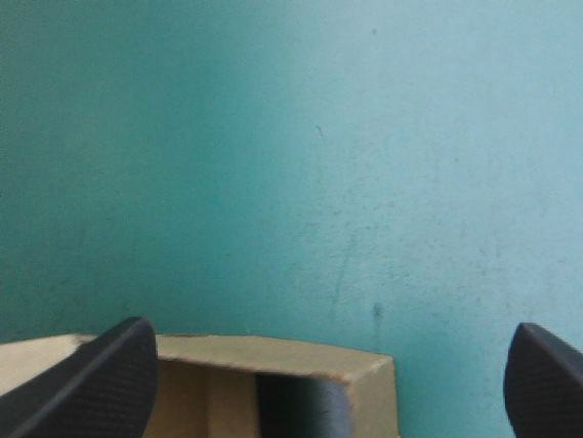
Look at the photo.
1. If the end effector travels 0.08m straight along where it's pointed, does it stop short of the box near 307,401? Return a boolean.
true
2. Could you tell me how far to the left or right the box near 307,401 is from the fingers? Answer in a sentence.
My estimate is 0.015m left.
3. Does the hand have to go higher or lower in its camera image to point at the box near 307,401? Answer in a sentence.
The answer is down.
